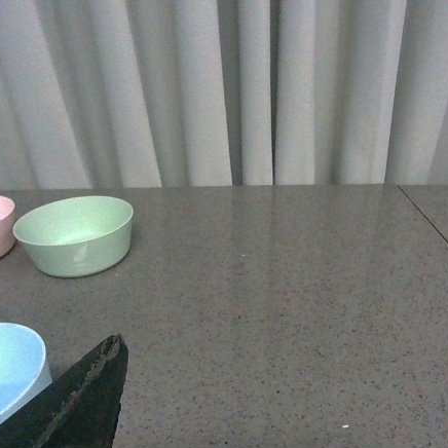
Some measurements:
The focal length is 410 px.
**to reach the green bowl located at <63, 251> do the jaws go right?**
No

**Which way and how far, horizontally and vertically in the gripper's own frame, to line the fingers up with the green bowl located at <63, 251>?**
0.179 m left and 0.119 m down

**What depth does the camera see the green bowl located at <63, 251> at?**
Approximately 0.377 m

